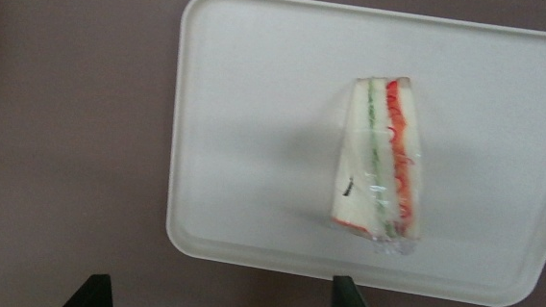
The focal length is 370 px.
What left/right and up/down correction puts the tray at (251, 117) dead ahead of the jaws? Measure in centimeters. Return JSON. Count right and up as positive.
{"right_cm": 1, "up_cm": 6}
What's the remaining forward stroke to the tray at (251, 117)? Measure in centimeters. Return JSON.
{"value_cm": 21}
